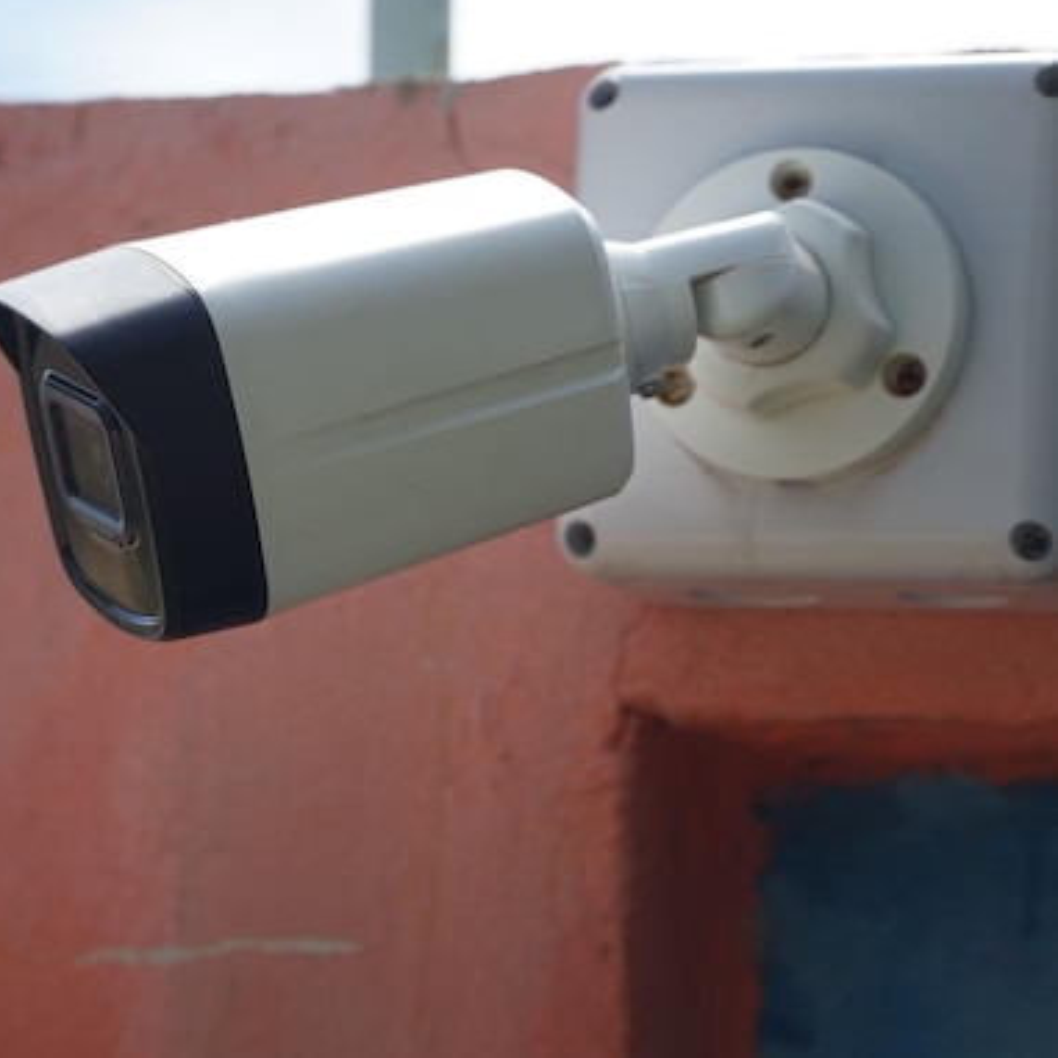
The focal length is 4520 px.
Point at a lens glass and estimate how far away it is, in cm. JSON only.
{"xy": [84, 456], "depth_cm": 98.5}
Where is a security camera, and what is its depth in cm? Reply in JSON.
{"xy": [365, 381], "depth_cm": 96.0}
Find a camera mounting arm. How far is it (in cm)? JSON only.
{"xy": [717, 295], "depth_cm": 105.6}
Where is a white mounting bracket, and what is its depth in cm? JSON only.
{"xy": [853, 340], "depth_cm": 108.1}
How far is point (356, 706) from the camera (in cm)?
124.7
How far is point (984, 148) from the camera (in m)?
1.09
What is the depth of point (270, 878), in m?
1.25
